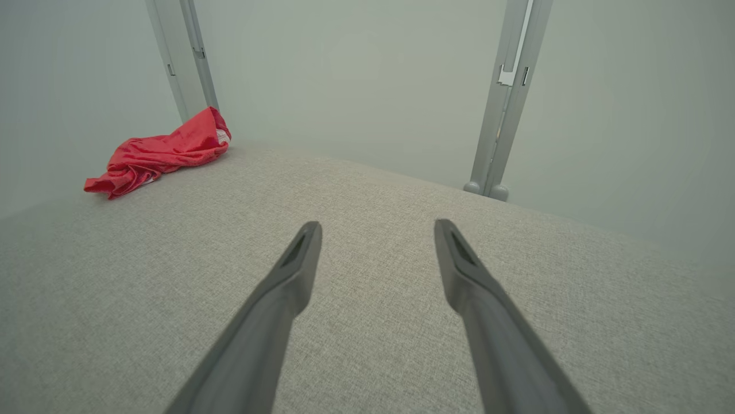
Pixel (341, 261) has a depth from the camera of 265 millimeters.
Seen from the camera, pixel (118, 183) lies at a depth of 369 millimeters.
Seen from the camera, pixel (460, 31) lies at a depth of 571 millimeters.
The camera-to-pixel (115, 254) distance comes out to 284 millimeters.
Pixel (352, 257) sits 269 millimeters from the camera.
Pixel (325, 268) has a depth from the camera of 257 millimeters.
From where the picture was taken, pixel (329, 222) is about 319 millimeters away.
